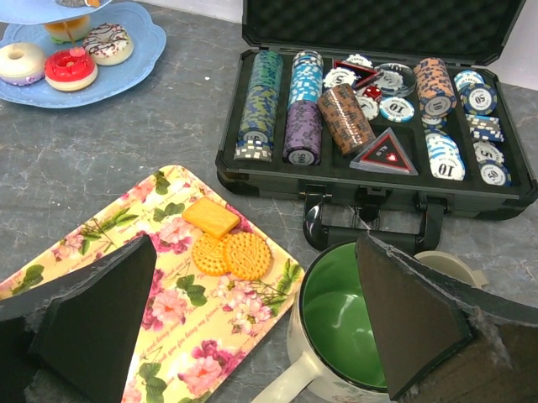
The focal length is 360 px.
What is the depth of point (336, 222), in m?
0.396
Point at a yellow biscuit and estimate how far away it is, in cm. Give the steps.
Pixel: (246, 251)
Opposite edges: (247, 232), (247, 280)
Apparent span = 280 − 232 = 48 px
Physical span ≈ 4.6 cm
Depth = focal length × physical span / apparent span = 360 × 4.6 / 48 = 34.5 cm
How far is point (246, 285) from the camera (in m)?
0.356
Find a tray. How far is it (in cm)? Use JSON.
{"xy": [204, 329], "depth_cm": 33.3}
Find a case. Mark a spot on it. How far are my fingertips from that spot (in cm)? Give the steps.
Where the fingertips would meet: at (254, 243), depth ≈ 15.0 cm
Case: at (400, 31), depth ≈ 46.5 cm
Forward = object depth − fingertip depth = 46.5 − 15.0 = 31.5 cm
Right of the fingertips ≈ 18.4 cm
Down from the fingertips ≈ -23.8 cm
Distance = √(forward² + right² + down²) = √(31.5² + 18.4² + (-23.8)²) = 43.6 cm
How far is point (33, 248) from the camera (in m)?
0.380
